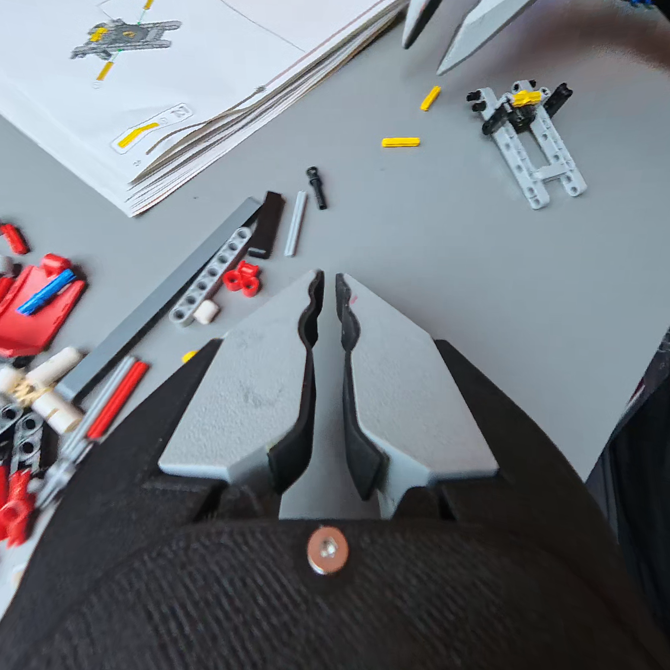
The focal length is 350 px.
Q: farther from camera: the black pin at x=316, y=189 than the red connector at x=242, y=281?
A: yes
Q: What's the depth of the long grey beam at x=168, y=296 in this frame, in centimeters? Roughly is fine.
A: 15
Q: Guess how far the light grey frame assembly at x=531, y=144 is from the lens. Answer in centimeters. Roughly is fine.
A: 23
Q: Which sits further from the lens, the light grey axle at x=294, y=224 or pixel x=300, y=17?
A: pixel x=300, y=17
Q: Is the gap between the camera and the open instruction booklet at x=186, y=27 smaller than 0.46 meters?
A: yes
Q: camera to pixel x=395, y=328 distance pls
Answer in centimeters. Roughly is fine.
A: 10
